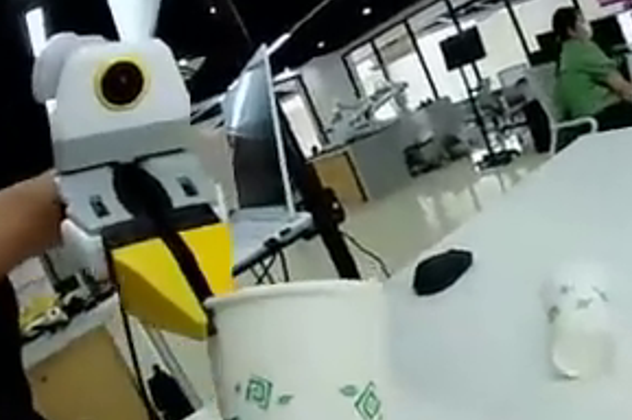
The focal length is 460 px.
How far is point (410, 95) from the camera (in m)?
5.61
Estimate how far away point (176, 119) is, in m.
0.23
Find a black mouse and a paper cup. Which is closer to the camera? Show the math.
Black mouse: at (438, 272), depth ≈ 63.0 cm
Paper cup: at (300, 370), depth ≈ 13.2 cm
Depths: 13.2 < 63.0
Closer: paper cup
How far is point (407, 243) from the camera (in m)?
3.24
